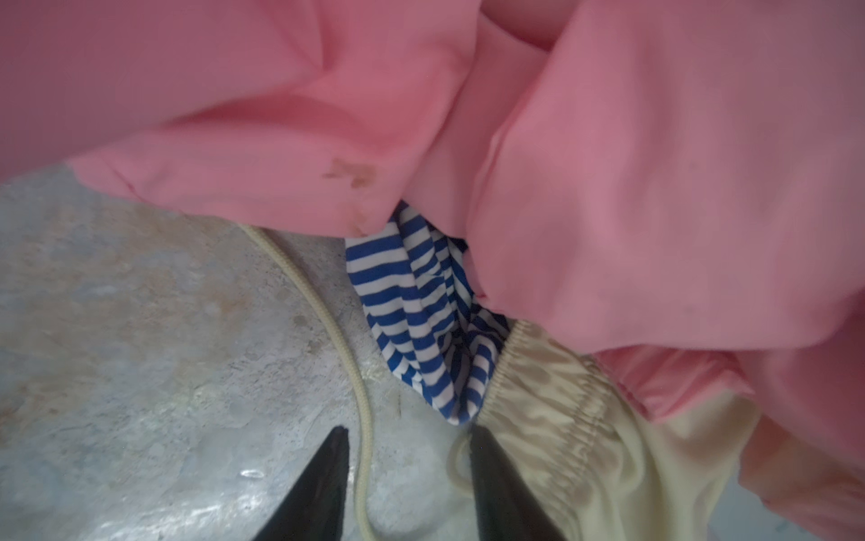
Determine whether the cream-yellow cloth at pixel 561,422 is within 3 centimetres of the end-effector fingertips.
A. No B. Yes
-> A. No
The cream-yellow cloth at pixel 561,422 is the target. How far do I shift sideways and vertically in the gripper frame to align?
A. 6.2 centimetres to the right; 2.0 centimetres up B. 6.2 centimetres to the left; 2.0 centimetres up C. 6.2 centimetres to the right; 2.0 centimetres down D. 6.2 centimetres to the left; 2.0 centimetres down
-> C. 6.2 centimetres to the right; 2.0 centimetres down
